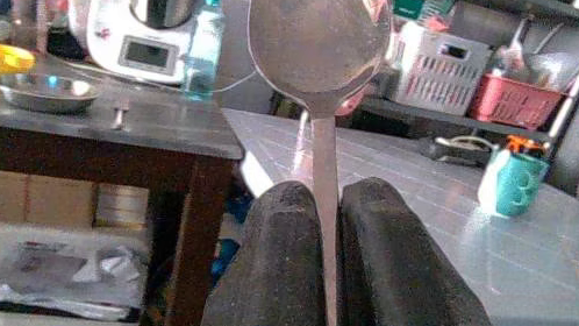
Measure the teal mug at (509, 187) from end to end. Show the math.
Physical span: about 10.1 cm
Edge pixels: (500, 214), (522, 154)
Span in the image = sqrt((522 - 500)^2 + (214 - 154)^2) = 64 px
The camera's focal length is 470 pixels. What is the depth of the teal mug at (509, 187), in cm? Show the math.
Depth = focal length * physical span / span in the image = 470 * 10.1 / 64 = 74.2 cm
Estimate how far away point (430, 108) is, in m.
1.20
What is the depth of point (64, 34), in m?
1.18
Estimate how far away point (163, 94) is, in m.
1.02
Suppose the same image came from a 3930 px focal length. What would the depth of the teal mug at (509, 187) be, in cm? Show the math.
Depth = focal length * physical span / span in the image = 3930 * 10.1 / 64 = 620.2 cm
